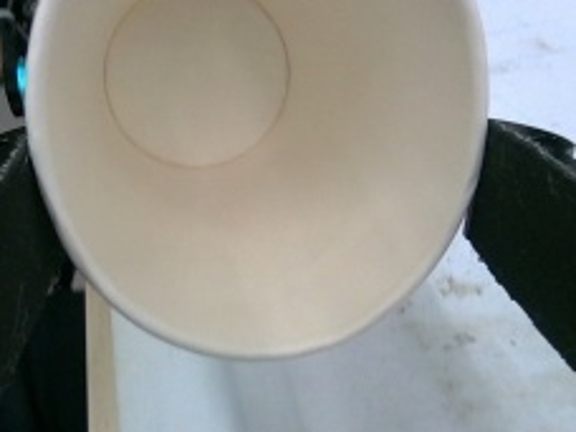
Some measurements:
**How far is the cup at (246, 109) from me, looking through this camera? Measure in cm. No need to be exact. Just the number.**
14

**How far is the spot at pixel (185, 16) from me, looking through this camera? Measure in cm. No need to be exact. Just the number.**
13

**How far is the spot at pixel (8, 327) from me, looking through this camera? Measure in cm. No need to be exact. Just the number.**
8

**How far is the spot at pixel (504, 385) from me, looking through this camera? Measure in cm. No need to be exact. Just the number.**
25

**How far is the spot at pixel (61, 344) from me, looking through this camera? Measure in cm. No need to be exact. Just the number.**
38

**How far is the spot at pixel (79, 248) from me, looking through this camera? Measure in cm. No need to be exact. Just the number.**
9

